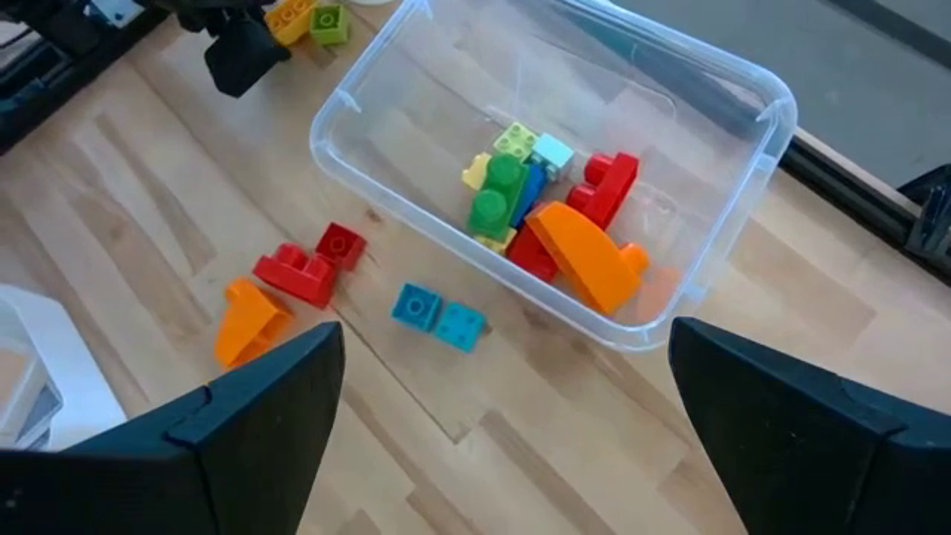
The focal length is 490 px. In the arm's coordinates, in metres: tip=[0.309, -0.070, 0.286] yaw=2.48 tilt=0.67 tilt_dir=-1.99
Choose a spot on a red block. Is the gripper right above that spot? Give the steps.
Red block: pixel (302, 275)
Where the gripper would land: (553, 396)
Error right in the picture: about -0.205 m
Error up in the picture: about 0.098 m
Picture right, in the arm's axes = (cos(yaw), sin(yaw)) = (cos(2.48), sin(2.48)) = (-0.789, 0.614)
Picture up, in the arm's axes = (-sin(yaw), cos(yaw)) = (-0.614, -0.789)
Move = error right * picture right + error up * picture up = -0.205 * (-0.789, 0.614) + 0.098 * (-0.614, -0.789) = (0.102, -0.203) m
Goal = tip + move = (0.309, -0.070) + (0.102, -0.203) = (0.411, -0.273) m
Length of the move = sqrt(0.102^2 + (-0.203)^2) = 0.227 m
Lined up (within 0.02 m)? 0.227 >= 0.02, so no
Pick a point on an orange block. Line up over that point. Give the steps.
Orange block: pixel (602, 268)
Where the gripper would land: (553, 396)
Error right in the picture: about 0.041 m
Error up in the picture: about 0.093 m
Picture right, in the arm's axes = (cos(yaw), sin(yaw)) = (cos(2.48), sin(2.48)) = (-0.789, 0.614)
Picture up, in the arm's axes = (-sin(yaw), cos(yaw)) = (-0.614, -0.789)
Move = error right * picture right + error up * picture up = 0.041 * (-0.789, 0.614) + 0.093 * (-0.614, -0.789) = (-0.089, -0.048) m
Goal = tip + move = (0.309, -0.070) + (-0.089, -0.048) = (0.220, -0.118) m
Length of the move = sqrt((-0.089)^2 + (-0.048)^2) = 0.101 m
Lined up already (within 0.02 m)? 0.101 >= 0.02, so no
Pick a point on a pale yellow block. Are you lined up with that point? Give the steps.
Pale yellow block: pixel (473, 176)
Where the gripper would land: (553, 396)
Error right in the picture: about -0.059 m
Error up in the picture: about 0.180 m
Picture right, in the arm's axes = (cos(yaw), sin(yaw)) = (cos(2.48), sin(2.48)) = (-0.789, 0.614)
Picture up, in the arm's axes = (-sin(yaw), cos(yaw)) = (-0.614, -0.789)
Move = error right * picture right + error up * picture up = -0.059 * (-0.789, 0.614) + 0.180 * (-0.614, -0.789) = (-0.064, -0.178) m
Goal = tip + move = (0.309, -0.070) + (-0.064, -0.178) = (0.245, -0.248) m
Length of the move = sqrt((-0.064)^2 + (-0.178)^2) = 0.189 m
Lined up (within 0.02 m)? 0.189 >= 0.02, so no
